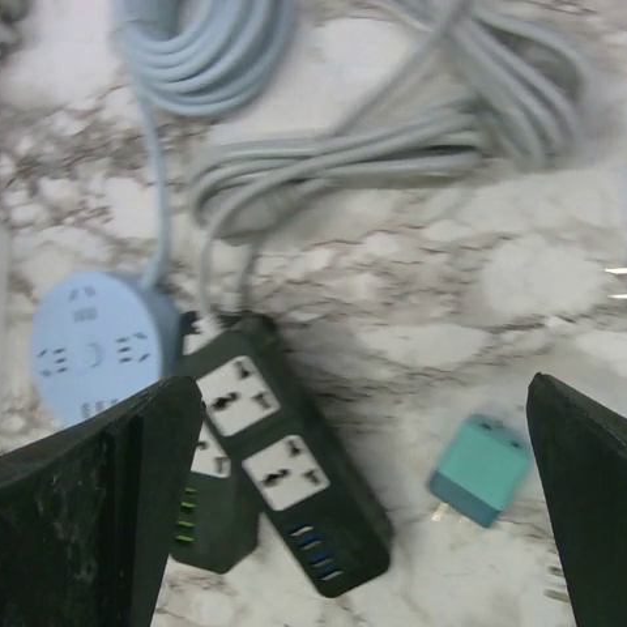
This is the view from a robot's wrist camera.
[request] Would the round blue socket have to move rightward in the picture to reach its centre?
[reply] yes
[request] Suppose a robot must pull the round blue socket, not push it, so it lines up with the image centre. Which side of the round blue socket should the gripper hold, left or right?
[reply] right
